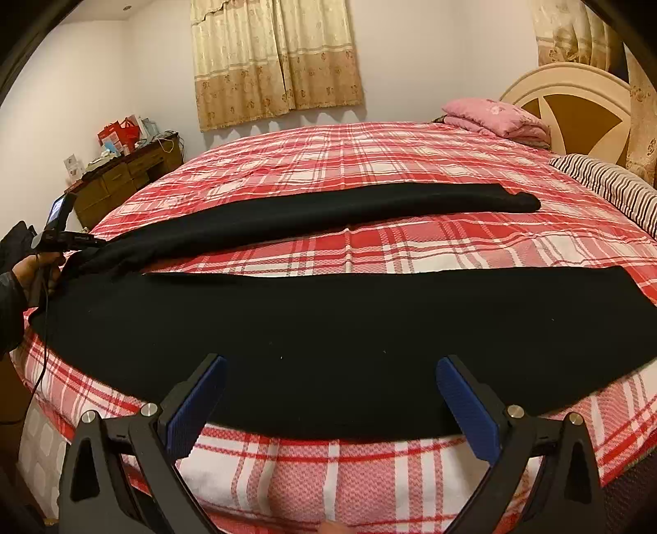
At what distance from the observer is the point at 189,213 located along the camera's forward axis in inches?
14.81

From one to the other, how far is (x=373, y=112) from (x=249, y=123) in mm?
1159

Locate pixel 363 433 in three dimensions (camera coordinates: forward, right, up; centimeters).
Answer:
(12.3, 1.8, -8.4)

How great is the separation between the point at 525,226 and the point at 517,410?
0.282m

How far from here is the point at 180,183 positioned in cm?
60.5

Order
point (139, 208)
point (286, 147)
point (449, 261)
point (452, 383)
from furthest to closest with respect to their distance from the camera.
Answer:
point (286, 147) → point (139, 208) → point (449, 261) → point (452, 383)

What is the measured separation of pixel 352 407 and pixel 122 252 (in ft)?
1.238

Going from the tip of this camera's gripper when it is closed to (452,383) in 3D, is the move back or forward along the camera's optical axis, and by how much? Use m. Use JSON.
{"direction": "back", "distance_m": 0.032}

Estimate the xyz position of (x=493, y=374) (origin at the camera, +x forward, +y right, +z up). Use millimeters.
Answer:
(127, 102, -57)

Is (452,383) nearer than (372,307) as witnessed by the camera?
Yes

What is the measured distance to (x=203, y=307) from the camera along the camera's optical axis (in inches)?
8.22

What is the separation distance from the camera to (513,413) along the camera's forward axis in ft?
0.199

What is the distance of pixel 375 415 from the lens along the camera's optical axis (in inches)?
5.11

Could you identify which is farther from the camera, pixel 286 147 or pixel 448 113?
pixel 448 113

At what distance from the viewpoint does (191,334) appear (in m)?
0.188

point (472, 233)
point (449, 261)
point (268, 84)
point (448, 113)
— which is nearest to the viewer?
point (449, 261)

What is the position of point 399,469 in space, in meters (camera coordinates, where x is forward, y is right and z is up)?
(0.103, 0.036, -0.099)

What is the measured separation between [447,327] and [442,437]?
78mm

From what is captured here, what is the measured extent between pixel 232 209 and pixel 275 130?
215.6cm

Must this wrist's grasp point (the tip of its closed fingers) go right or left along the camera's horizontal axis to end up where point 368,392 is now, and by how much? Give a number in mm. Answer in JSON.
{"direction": "right", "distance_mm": 21}

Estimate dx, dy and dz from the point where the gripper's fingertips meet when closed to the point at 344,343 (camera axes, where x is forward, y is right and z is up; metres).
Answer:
(0.039, 0.008, -0.005)

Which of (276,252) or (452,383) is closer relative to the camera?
(452,383)

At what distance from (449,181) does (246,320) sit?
1.348 feet

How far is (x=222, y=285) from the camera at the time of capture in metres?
0.227

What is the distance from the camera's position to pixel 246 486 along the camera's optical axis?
0.108 m

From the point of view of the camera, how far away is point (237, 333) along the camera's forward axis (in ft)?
0.608

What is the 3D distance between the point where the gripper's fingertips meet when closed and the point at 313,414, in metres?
0.044
